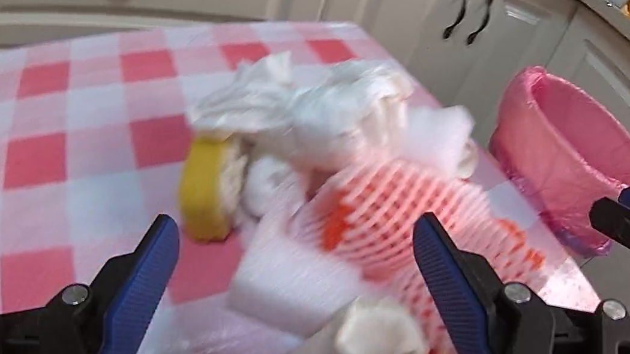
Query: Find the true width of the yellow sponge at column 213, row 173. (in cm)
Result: 3.6 cm
